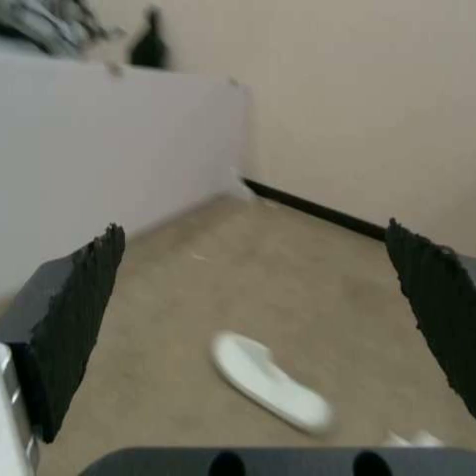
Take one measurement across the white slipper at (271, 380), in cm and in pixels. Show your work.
Actual span ~ 8.6 cm
Edges: (255, 402), (281, 369)
Apparent span = sqrt((281 - 255)**2 + (402 - 369)**2) = 42 px
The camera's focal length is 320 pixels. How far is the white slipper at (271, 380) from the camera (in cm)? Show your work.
Distance from the camera = focal length * actual span / apparent span = 320 * 8.6 / 42 = 65.5 cm
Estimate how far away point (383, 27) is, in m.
1.236
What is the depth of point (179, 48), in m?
1.717
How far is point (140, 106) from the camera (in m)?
0.954
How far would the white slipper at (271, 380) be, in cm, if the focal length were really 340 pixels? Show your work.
Distance from the camera = focal length * actual span / apparent span = 340 * 8.6 / 42 = 69.6 cm
